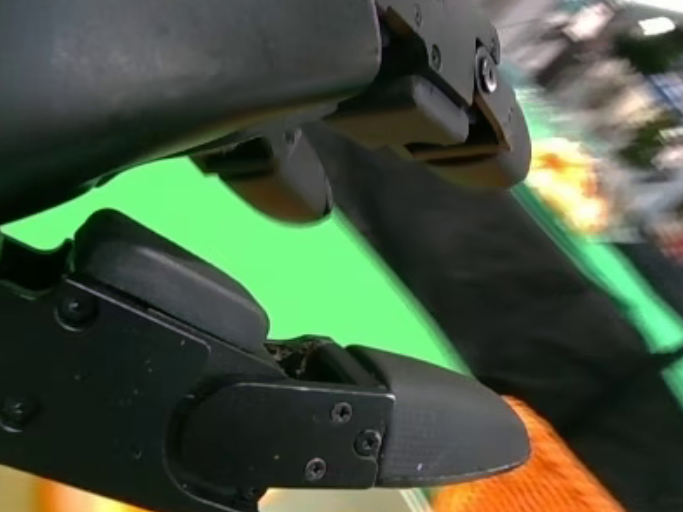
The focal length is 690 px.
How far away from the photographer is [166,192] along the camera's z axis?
18.96 inches

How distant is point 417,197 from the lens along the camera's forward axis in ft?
2.99

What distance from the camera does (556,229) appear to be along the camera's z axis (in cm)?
91.6

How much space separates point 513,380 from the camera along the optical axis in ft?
3.03

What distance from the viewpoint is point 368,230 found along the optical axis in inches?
36.75

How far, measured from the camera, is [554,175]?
3.127 ft

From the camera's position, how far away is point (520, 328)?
2.986ft

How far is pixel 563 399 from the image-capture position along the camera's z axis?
0.91 meters

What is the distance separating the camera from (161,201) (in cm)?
47.2
